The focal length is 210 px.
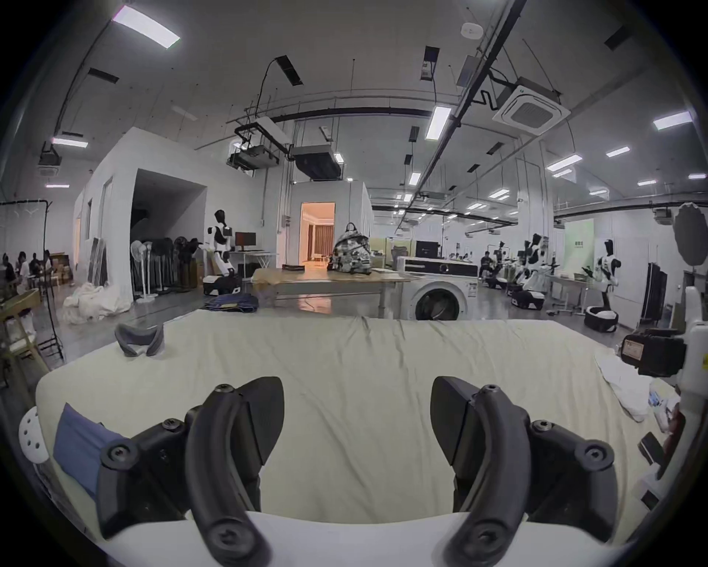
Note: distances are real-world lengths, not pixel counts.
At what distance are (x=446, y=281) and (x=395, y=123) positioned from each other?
6514 millimetres

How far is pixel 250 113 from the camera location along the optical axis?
355.0cm

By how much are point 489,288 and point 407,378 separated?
22.326ft

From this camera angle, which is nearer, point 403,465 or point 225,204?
point 403,465

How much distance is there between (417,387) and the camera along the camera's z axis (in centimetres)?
45.6

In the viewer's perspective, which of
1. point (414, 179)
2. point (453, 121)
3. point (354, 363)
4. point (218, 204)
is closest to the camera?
point (354, 363)

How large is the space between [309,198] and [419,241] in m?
4.324

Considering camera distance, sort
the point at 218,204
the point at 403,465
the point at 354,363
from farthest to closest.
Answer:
the point at 218,204
the point at 354,363
the point at 403,465

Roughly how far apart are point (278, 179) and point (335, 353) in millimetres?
6431

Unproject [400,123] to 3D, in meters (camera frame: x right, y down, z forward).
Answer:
(1.478, -5.169, 5.378)

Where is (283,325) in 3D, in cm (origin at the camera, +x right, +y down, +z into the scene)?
(-28.2, 16.5, 79.6)

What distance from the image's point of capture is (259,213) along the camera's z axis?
574.9cm

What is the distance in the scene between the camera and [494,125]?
4291mm

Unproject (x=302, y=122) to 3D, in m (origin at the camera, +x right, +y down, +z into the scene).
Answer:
(-1.642, -5.123, 5.264)

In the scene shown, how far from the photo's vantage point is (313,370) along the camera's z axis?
1.686 feet

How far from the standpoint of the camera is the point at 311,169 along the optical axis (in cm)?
528.1

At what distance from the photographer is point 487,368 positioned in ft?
1.688

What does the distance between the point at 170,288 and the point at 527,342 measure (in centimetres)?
532.2

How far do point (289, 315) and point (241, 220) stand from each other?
5.459 metres

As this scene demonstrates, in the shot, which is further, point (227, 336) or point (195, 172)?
point (195, 172)

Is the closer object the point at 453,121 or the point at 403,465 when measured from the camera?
the point at 403,465

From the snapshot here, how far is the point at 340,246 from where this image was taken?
135.1 centimetres

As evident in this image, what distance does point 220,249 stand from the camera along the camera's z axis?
323.7 centimetres
